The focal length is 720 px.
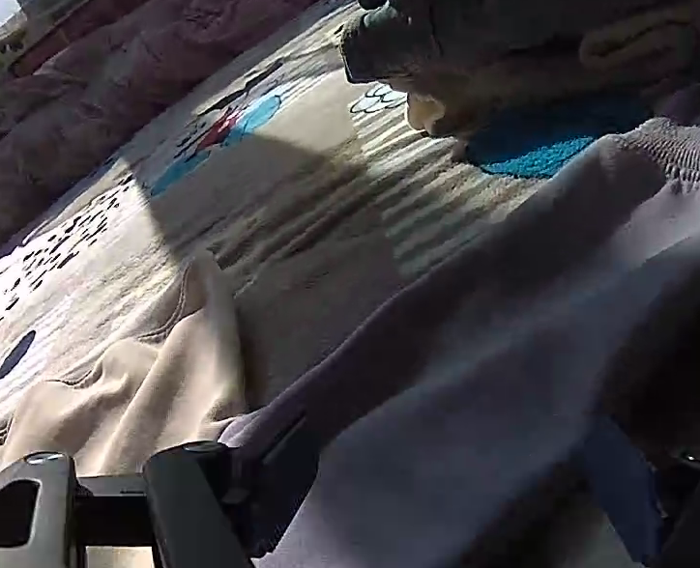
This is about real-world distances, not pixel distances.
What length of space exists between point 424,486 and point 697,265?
0.096 m

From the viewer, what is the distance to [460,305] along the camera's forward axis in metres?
0.248

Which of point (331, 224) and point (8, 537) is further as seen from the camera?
point (331, 224)

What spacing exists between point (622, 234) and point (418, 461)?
101 millimetres

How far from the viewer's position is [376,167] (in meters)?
0.436

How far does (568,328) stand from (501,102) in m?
0.230

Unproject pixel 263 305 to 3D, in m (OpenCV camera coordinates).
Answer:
(-0.045, 0.011, 0.377)

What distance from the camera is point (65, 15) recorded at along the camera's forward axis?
1.661m

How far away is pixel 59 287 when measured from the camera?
27.68 inches

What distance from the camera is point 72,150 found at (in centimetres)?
146.2

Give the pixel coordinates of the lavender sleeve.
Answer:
(539,293)

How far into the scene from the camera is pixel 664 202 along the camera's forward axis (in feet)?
0.724

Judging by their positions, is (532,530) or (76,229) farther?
(76,229)

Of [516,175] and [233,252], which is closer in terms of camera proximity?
[516,175]

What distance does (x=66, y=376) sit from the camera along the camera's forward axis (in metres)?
0.485

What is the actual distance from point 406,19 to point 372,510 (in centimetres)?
27.6

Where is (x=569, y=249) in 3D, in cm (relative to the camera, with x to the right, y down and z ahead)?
(7.5, -1.1, 23.7)

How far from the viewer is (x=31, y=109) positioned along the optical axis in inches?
62.45
